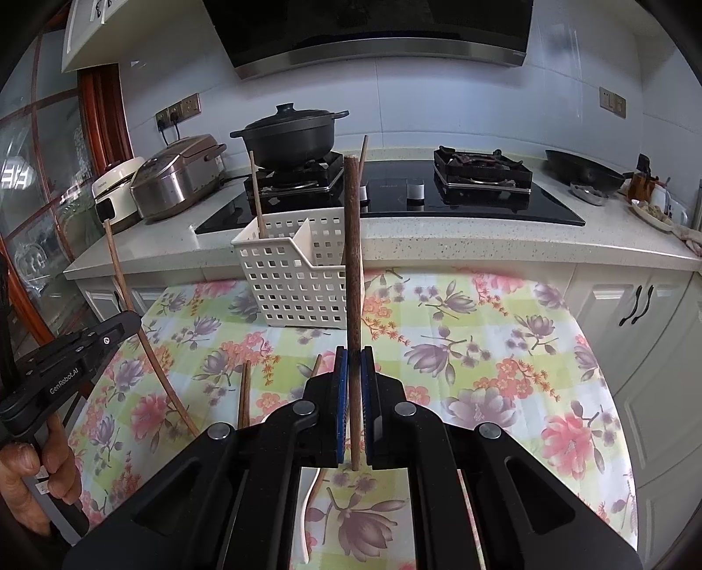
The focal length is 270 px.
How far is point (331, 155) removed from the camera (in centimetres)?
64.5

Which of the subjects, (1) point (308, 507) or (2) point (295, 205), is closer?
(1) point (308, 507)

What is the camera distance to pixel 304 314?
1.196 feet

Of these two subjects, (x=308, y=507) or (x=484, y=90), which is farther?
(x=484, y=90)

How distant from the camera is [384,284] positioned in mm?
432

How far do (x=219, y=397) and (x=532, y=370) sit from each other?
1.306ft

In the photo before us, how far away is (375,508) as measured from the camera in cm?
18.4

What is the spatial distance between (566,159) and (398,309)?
749 millimetres

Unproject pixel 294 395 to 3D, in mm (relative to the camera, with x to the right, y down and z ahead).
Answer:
(-69, 124, 296)

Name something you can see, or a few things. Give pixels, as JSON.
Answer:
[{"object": "darker chopstick", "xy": [352, 272]}]

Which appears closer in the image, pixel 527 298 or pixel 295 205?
pixel 527 298

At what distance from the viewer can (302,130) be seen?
1.643ft

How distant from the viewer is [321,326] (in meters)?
0.384

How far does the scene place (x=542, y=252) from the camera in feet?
1.138

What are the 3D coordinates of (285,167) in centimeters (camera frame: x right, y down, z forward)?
(-15.6, -28.3, 56.8)

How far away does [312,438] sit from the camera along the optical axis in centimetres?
7.1

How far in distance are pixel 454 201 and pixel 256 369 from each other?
0.440m

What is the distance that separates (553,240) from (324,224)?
0.356m
